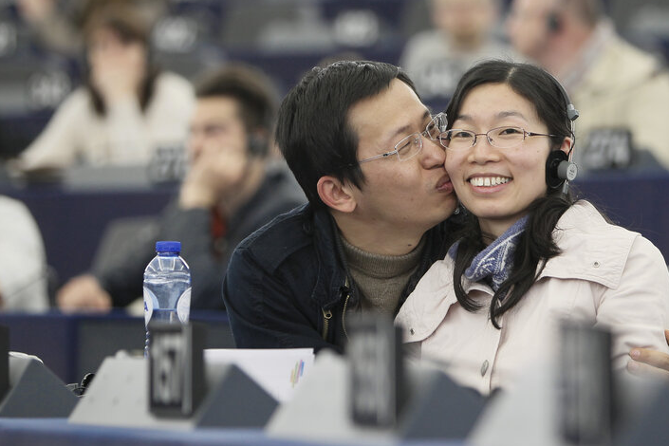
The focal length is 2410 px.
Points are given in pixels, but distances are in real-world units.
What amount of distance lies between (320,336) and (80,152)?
6.48m

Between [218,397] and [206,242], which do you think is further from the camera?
[206,242]

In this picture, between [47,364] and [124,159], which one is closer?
[47,364]

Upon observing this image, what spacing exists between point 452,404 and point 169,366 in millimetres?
515

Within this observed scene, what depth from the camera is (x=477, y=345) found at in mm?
4228

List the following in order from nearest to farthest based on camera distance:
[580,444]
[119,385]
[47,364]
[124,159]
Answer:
[580,444]
[119,385]
[47,364]
[124,159]

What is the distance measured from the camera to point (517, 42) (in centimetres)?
993

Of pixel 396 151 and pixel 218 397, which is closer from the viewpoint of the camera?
pixel 218 397

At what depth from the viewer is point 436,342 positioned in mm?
4368

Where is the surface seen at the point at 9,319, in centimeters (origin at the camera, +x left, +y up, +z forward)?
(86, -26, 641)

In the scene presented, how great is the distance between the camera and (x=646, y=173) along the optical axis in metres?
7.38

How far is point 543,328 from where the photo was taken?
402cm

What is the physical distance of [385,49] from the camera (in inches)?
508

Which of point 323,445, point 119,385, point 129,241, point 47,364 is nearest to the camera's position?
point 323,445

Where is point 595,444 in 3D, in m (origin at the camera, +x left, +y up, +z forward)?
(-0.24, -0.20, 2.21)

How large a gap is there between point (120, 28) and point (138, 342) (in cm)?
457

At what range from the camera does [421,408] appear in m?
2.61

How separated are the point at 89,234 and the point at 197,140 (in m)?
1.95

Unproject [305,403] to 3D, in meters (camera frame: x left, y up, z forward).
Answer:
(0.03, -0.21, 2.82)

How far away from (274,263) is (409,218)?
0.28 metres

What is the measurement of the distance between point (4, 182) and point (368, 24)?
4613 mm

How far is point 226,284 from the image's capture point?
16.2ft

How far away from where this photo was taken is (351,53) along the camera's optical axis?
41.6 feet
